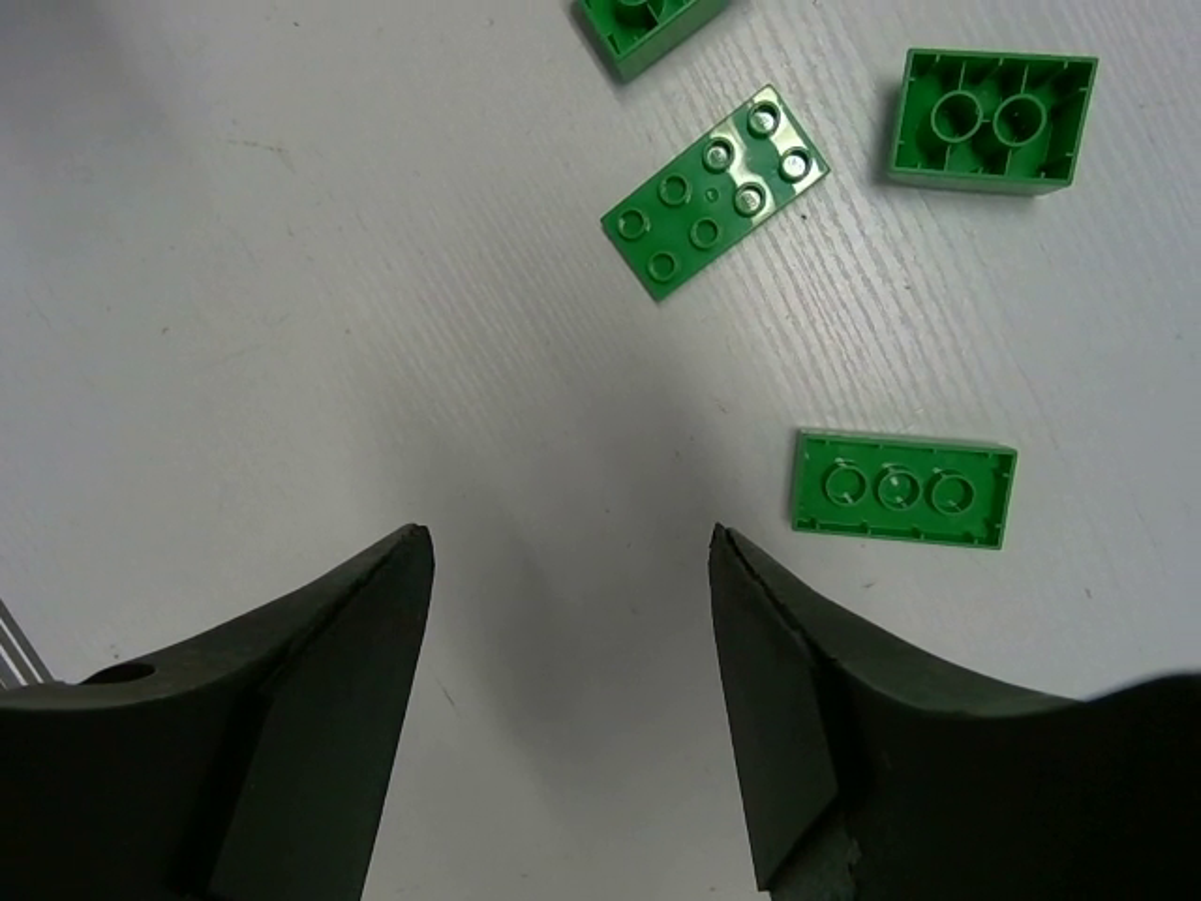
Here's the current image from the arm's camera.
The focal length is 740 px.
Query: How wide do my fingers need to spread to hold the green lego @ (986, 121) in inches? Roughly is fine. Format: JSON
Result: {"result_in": 2}
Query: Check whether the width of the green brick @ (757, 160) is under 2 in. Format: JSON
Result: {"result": true}
